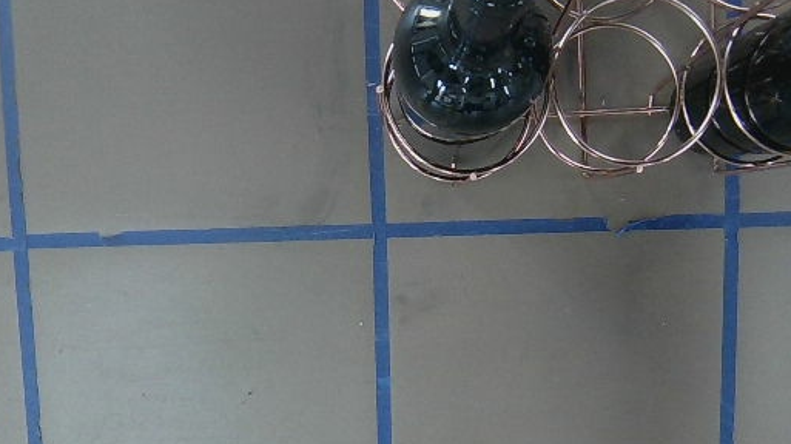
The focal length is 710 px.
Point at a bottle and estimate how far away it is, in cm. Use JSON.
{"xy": [472, 36], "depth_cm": 26.8}
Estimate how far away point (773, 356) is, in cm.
48.9
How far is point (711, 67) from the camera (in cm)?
38.0
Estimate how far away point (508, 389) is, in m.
0.493
